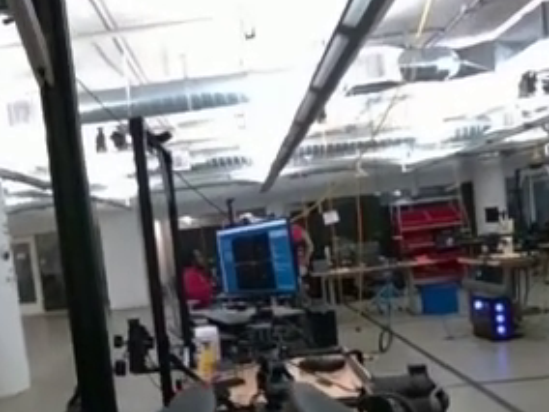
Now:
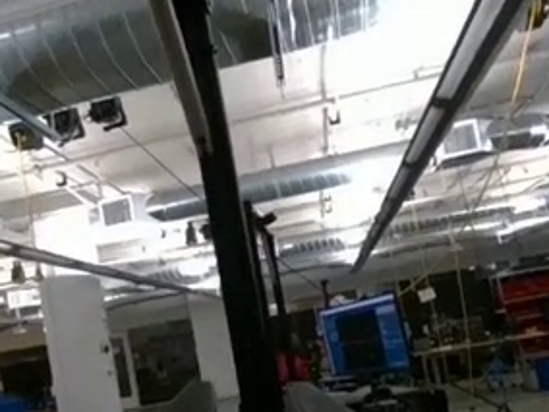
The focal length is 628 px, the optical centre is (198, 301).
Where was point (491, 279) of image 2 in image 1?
[392, 206]
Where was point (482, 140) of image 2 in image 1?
[391, 69]
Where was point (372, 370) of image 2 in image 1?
[262, 291]
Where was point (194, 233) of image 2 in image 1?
[104, 139]
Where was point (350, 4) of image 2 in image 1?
out of view
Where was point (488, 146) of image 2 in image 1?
[397, 75]
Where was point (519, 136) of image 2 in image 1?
[426, 68]
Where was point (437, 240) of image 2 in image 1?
[345, 165]
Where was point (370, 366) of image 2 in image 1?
[260, 287]
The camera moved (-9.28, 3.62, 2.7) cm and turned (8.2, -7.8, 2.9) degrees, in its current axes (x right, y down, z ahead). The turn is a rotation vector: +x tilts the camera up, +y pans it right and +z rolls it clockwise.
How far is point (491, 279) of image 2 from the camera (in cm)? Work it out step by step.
Same point in image 1: (392, 206)
Lens distortion: small
Corrected for the turn = (392, 206) rotated by (-8.2, 7.8, -2.9) degrees = (484, 282)
Parallax in x = 484 - 491 = -7 px, too small to triangulate
Depth ≈ 589.6 cm
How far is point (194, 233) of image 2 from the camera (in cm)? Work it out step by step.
Same point in image 1: (104, 139)
Lens distortion: small
Corrected for the turn = (104, 139) rotated by (-8.2, 7.8, -2.9) degrees = (186, 236)
Parallax in x = 186 - 194 = -8 px, too small to triangulate
Depth ≈ 587.7 cm
